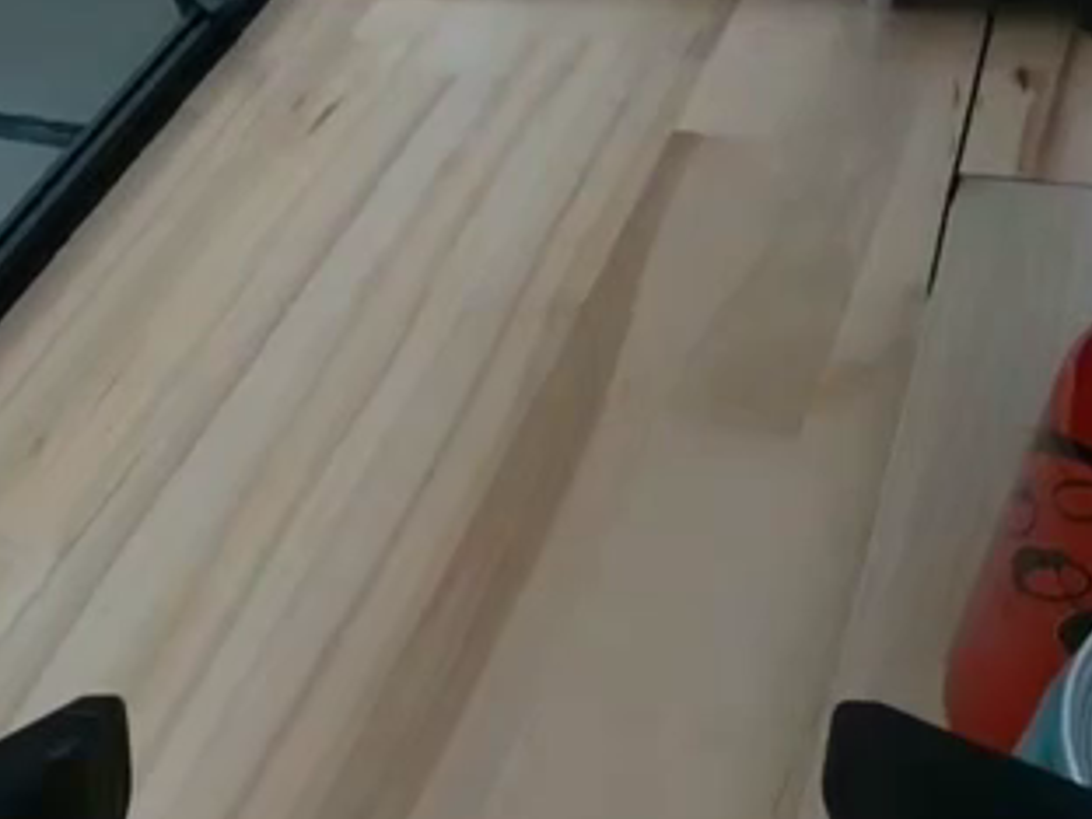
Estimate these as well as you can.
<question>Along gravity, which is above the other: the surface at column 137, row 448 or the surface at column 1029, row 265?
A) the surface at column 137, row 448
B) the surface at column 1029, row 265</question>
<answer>B</answer>
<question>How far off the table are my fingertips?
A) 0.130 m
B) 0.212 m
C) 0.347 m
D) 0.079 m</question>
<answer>B</answer>
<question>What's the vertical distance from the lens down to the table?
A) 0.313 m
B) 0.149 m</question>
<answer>A</answer>
